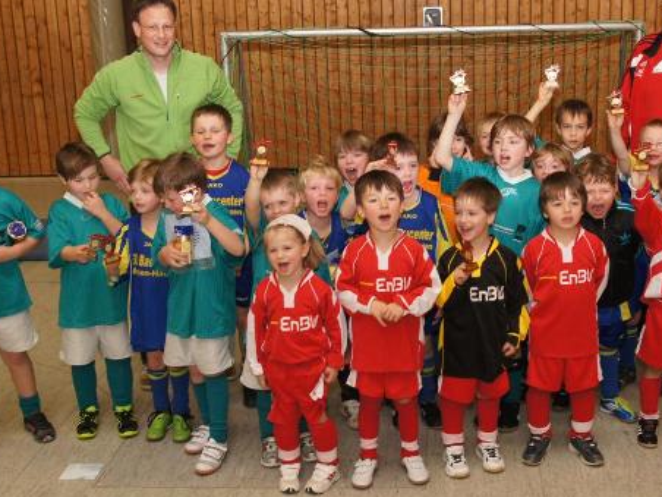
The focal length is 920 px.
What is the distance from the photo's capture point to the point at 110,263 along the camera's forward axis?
418cm

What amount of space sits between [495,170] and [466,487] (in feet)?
4.88

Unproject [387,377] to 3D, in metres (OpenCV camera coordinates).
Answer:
(0.24, 0.54, 3.88)

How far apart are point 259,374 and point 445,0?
6709 millimetres

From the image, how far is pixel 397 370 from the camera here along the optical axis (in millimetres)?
3828

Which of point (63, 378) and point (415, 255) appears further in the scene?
point (63, 378)

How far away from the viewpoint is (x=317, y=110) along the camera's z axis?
9938 mm

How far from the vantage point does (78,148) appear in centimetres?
438

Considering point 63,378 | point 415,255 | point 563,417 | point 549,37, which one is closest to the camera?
point 415,255

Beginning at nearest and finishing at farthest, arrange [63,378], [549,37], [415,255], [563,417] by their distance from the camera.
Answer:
[415,255], [563,417], [63,378], [549,37]

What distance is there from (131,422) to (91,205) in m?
1.06

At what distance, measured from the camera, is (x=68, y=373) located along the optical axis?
17.6 feet

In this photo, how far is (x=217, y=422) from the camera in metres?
4.22

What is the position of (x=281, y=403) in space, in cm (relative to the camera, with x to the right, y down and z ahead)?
(-20, 64, 387)

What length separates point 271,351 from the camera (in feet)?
12.5

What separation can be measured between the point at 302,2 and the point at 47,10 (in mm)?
2730

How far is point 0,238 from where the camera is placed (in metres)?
4.30

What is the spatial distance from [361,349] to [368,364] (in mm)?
68

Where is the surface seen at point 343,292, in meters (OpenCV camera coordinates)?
(0.05, 0.18, 3.75)

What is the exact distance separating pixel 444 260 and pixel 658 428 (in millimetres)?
1388

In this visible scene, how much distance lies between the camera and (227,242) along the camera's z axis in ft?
13.1

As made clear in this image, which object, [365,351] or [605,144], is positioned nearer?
[365,351]

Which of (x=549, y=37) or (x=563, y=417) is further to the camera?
(x=549, y=37)
